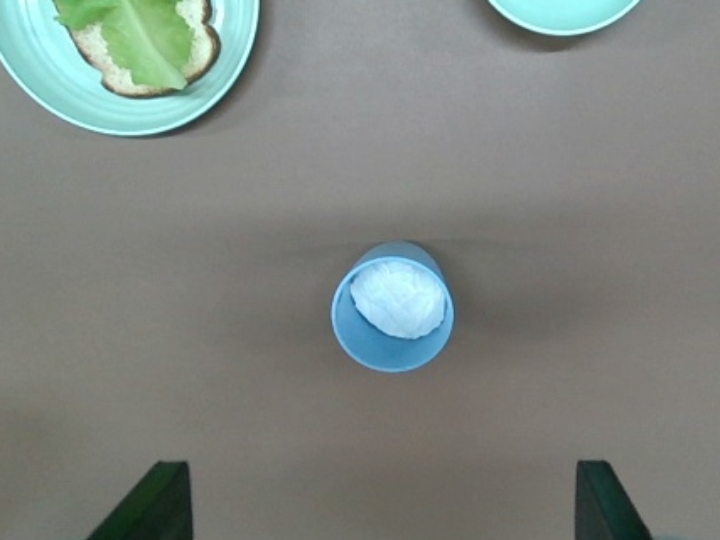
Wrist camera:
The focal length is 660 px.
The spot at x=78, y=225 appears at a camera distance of 540 millimeters.
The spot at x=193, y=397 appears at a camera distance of 569 millimeters.
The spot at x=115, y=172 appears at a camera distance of 526 millimeters.
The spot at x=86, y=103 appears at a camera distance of 503 millimeters.
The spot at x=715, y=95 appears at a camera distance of 465 millimeters.
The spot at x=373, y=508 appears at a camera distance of 581 millimeters.
